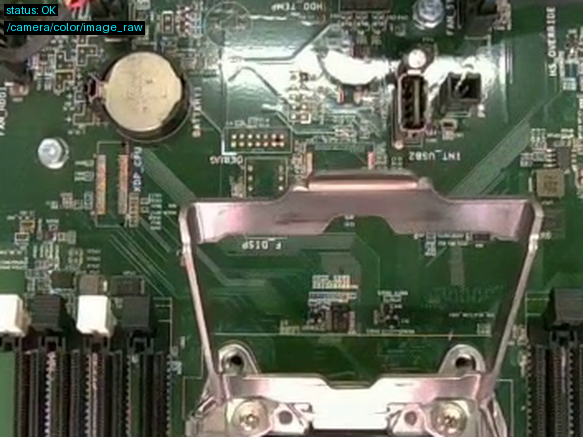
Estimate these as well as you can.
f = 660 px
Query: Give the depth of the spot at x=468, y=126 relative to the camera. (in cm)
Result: 16.3 cm
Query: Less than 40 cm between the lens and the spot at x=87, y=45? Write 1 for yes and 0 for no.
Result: 1
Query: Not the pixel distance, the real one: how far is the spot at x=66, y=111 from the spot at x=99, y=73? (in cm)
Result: 1.4 cm
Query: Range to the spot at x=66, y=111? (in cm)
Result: 16.8 cm
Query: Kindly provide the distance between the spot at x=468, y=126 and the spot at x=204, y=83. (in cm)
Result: 6.7 cm
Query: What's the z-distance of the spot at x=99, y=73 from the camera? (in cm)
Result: 16.3 cm
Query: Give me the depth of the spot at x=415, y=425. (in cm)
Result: 14.9 cm
